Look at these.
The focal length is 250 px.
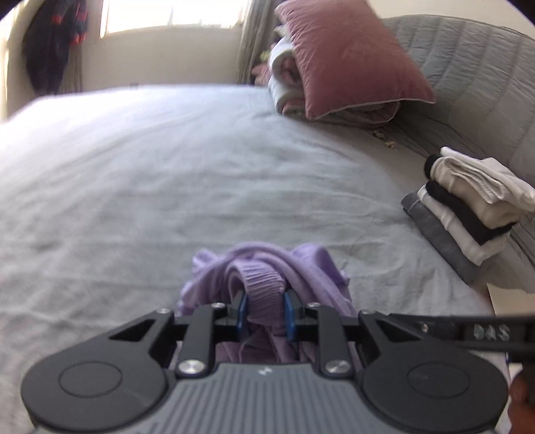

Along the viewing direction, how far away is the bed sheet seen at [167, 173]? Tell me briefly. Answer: 0.411 m or so.
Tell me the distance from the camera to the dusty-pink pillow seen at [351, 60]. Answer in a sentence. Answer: The depth is 0.567 m.
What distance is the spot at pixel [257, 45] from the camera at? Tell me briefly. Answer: Roughly 1.750 m from the viewpoint.
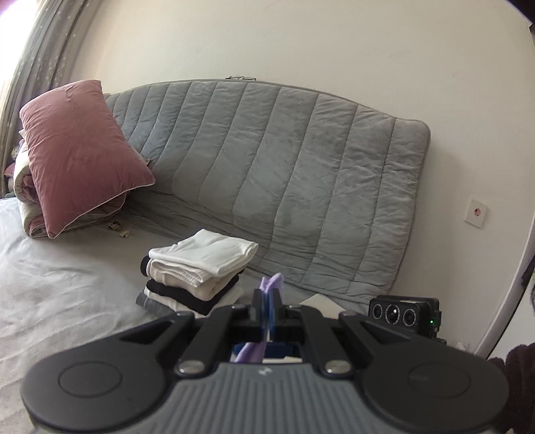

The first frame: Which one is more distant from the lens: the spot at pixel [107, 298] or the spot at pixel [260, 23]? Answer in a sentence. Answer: The spot at pixel [260, 23] is more distant.
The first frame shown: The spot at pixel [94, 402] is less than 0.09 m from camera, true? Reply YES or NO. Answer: YES
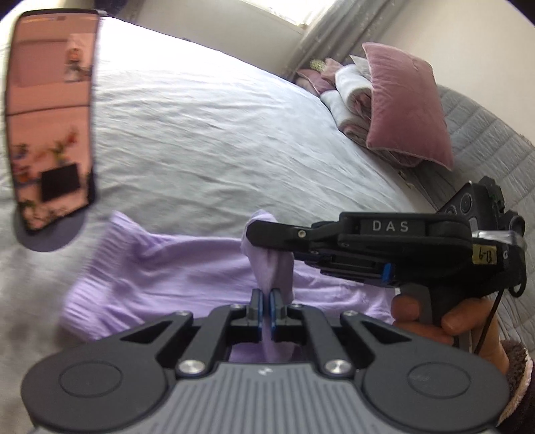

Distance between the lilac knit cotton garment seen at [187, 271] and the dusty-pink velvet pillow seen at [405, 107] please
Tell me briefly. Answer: About 1.051 m.
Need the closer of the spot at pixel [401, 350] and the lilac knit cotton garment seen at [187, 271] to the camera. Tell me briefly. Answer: The spot at pixel [401, 350], by the look of it.
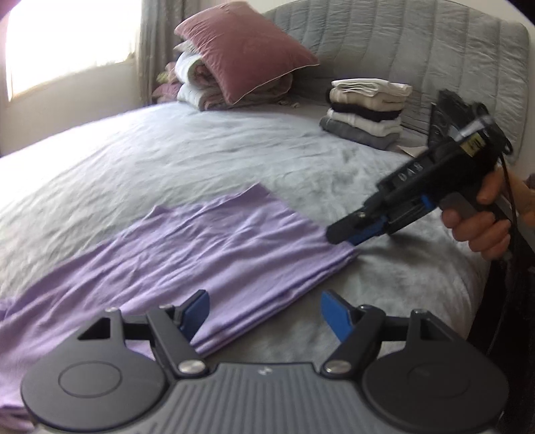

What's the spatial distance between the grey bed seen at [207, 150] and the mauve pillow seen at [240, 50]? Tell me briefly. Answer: Around 0.631 m.
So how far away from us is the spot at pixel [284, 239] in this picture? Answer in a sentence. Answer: The depth is 0.242 m.
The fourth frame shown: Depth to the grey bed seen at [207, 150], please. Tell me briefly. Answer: 0.502 m, roughly.
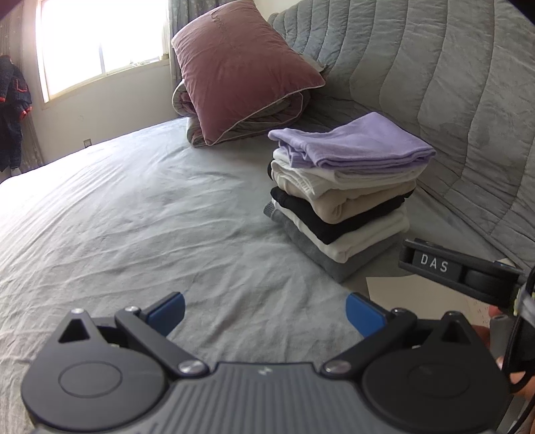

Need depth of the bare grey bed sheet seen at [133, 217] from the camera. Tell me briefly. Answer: 0.537 m, roughly.
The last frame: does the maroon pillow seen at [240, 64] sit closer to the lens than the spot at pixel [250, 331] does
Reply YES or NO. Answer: NO
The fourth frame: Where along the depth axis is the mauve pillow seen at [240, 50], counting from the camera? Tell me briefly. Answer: Close to 0.796 m.
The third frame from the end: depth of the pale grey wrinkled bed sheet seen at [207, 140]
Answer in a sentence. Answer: It's roughly 0.403 m from the lens.
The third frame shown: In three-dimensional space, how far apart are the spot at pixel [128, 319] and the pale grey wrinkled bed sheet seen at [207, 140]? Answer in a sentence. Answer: I get 0.333 m.
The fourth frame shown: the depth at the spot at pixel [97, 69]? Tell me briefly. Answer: About 1.607 m.
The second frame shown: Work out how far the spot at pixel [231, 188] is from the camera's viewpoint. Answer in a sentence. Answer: It's about 0.823 m away.
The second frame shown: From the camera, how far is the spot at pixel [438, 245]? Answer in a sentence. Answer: I'd say 0.753 m.
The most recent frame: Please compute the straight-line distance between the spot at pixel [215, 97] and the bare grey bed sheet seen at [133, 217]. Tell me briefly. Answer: approx 0.437 m
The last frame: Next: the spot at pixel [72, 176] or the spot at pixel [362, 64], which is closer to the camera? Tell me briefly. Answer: The spot at pixel [362, 64].
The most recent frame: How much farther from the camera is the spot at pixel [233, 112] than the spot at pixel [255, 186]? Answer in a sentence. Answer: My estimate is 0.107 m.
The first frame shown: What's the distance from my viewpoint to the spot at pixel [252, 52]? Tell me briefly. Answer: Looks like 1.786 m.
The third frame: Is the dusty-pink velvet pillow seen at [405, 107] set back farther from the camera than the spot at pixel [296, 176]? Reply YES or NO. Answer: YES
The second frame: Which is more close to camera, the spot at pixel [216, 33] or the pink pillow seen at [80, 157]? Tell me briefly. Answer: The pink pillow seen at [80, 157].
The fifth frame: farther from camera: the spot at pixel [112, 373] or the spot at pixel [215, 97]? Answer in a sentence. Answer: The spot at pixel [215, 97] is farther.
